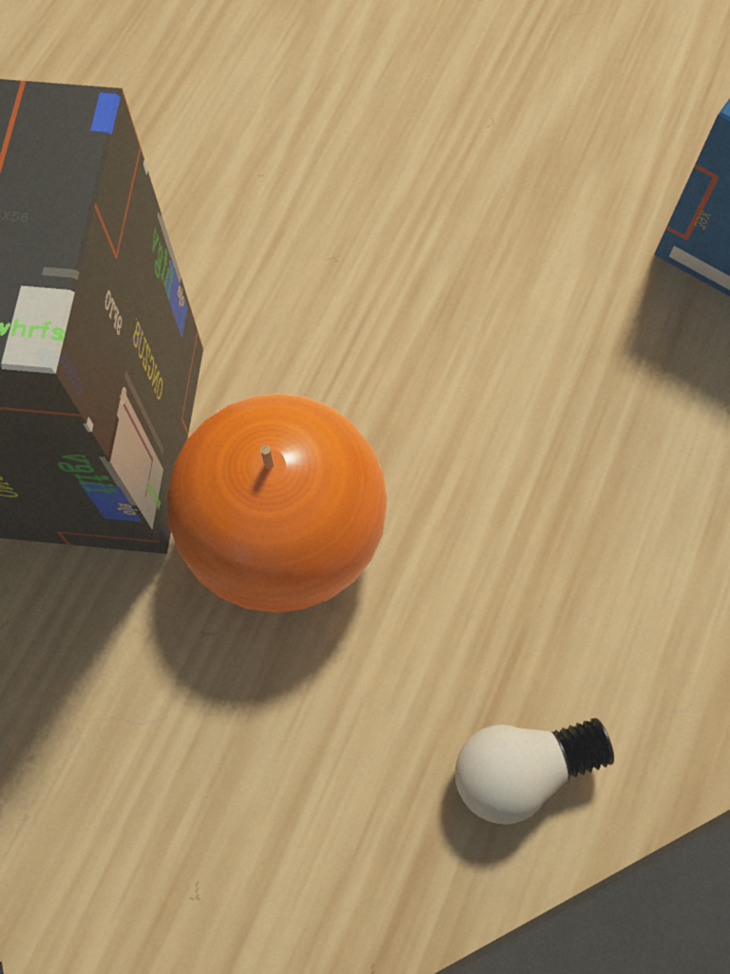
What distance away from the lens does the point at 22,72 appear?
1.269 ft

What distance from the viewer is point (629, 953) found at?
0.257 meters

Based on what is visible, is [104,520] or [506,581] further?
[506,581]

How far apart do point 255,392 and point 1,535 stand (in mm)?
92

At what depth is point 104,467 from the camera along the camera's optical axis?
9.87 inches

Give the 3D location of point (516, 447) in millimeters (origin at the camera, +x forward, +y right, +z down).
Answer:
(330, 49, -13)

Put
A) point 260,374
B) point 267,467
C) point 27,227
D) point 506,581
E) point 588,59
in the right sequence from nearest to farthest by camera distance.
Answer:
point 27,227
point 267,467
point 506,581
point 260,374
point 588,59

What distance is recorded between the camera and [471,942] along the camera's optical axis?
0.277m

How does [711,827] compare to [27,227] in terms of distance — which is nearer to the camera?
[27,227]

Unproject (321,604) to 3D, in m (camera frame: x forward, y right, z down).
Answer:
(0.312, -0.013, 0.036)

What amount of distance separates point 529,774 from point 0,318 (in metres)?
0.173

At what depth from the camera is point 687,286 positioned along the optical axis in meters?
0.352

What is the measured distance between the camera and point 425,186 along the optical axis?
0.367 metres

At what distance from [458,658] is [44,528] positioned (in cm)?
13.0

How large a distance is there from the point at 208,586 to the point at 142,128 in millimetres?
190

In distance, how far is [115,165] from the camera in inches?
9.05

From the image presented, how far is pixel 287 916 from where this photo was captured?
0.918 feet
